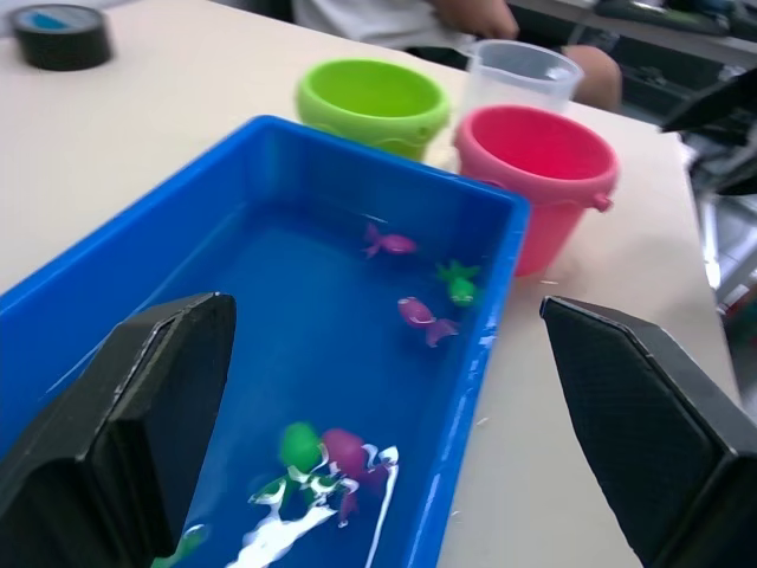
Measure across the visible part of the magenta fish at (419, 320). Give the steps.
Actual span ~ 3.3 cm
Edges: (399, 307), (445, 336)
Span in the image = sqrt((445 - 399)**2 + (336 - 307)**2) = 54 px
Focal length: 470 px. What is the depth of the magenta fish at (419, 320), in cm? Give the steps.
Depth = focal length * actual span / span in the image = 470 * 3.3 / 54 = 28.7 cm
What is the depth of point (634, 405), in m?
0.070
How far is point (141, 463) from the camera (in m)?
0.061
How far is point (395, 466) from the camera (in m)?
0.211
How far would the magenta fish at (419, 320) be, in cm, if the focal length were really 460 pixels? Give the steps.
Depth = focal length * actual span / span in the image = 460 * 3.3 / 54 = 28.1 cm
